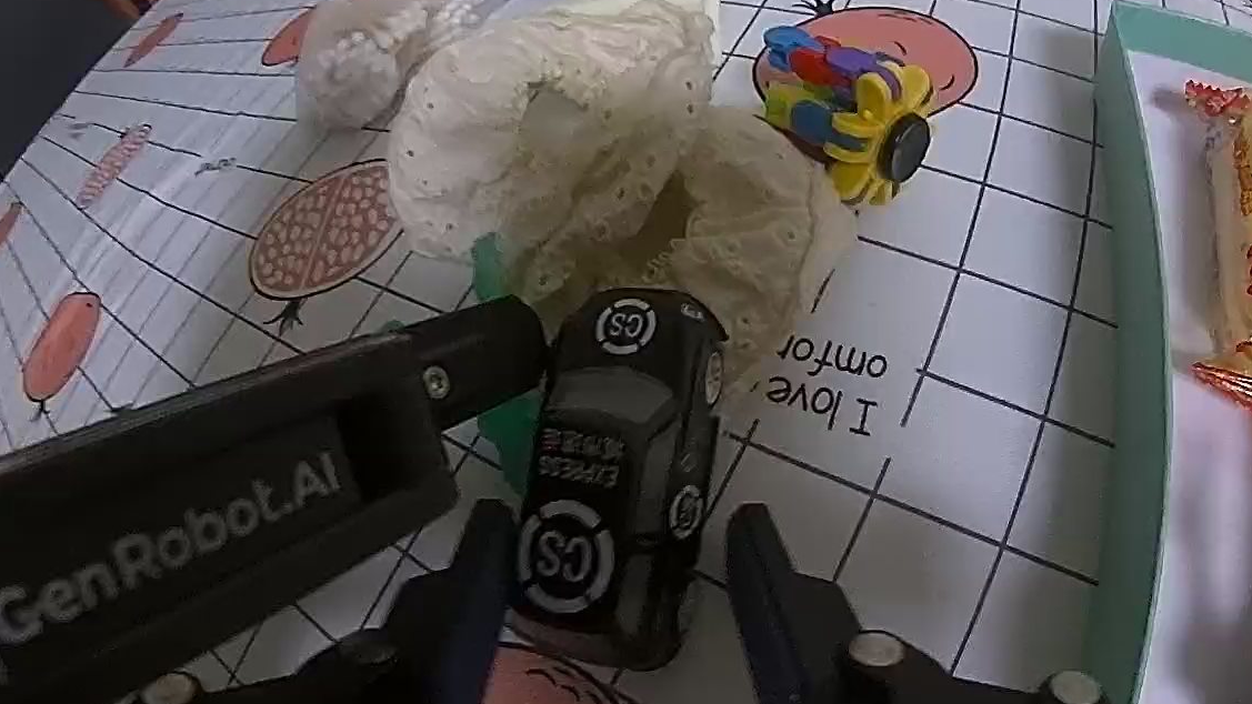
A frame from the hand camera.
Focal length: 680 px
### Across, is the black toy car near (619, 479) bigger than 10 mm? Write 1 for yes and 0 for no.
1

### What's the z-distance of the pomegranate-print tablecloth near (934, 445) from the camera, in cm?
13 cm

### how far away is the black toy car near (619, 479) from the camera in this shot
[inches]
4 in

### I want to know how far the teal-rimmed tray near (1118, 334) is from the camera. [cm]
12 cm

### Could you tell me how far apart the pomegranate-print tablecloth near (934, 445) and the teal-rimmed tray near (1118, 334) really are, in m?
0.05 m

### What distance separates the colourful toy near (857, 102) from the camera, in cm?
14 cm

